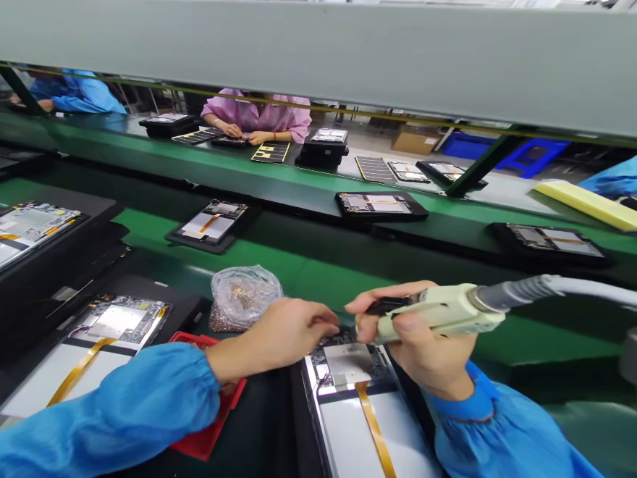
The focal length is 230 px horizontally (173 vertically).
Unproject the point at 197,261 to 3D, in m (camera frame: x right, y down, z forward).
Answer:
(-0.263, 0.067, 0.467)

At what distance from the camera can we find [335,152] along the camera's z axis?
2.839 ft

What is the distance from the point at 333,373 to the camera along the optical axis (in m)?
0.298

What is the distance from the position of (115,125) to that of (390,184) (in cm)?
165.2

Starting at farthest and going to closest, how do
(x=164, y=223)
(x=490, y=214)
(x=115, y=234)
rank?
(x=490, y=214), (x=164, y=223), (x=115, y=234)

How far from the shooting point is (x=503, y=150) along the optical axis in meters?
0.754

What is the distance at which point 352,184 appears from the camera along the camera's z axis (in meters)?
0.838

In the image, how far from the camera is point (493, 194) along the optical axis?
100.2 cm

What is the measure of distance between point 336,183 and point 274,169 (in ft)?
0.818

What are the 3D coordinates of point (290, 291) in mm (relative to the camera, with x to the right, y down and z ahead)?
(-57, 138, 459)

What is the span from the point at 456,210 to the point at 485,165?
0.633ft

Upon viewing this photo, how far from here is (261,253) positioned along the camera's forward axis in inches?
20.82

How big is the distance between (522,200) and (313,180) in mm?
785

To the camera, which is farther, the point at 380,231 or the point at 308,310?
the point at 380,231

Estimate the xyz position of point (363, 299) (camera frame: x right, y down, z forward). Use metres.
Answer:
(0.039, 0.072, 0.222)

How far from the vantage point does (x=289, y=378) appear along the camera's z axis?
292mm

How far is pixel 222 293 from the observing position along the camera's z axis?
38.5cm

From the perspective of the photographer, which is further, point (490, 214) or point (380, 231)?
point (490, 214)

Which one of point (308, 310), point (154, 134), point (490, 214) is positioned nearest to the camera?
point (308, 310)

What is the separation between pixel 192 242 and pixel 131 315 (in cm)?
24.5

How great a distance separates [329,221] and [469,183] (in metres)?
0.497

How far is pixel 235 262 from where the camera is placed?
49.4cm
